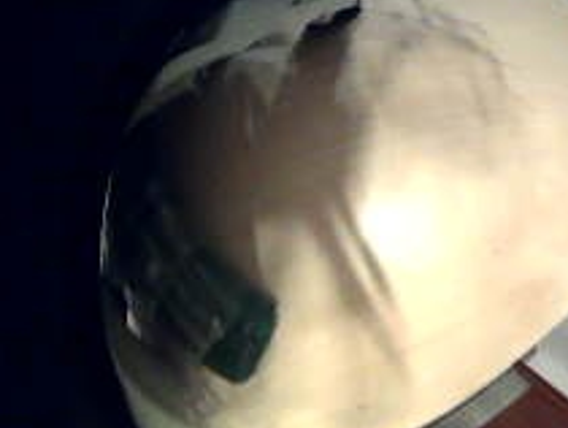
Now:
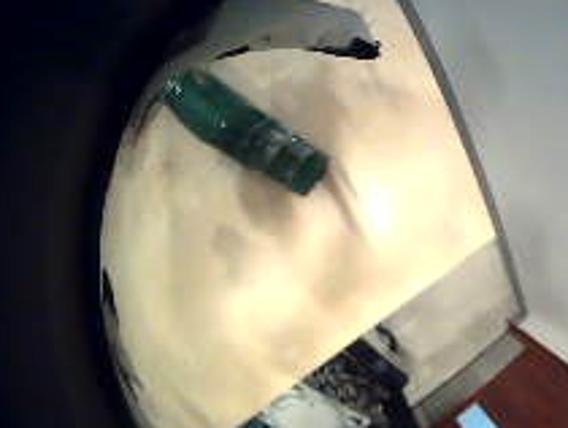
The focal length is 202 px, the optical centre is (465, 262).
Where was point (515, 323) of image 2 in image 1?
[524, 361]
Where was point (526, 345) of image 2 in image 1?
[532, 383]
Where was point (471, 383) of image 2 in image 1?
[471, 421]
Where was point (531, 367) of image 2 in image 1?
[537, 406]
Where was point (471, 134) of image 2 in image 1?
hidden
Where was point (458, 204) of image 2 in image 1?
out of view
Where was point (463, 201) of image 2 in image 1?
out of view
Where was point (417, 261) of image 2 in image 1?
out of view
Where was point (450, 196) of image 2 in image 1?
out of view
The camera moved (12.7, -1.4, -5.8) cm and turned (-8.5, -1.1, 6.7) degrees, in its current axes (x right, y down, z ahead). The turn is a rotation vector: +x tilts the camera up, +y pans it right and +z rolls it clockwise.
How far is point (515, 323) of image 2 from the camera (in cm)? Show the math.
Match in image 1: (524, 361)
Lens distortion: too large to triangulate
Depth ≈ 146.9 cm
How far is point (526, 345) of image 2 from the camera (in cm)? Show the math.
Match in image 1: (532, 383)
Lens distortion: too large to triangulate
Depth ≈ 136.1 cm
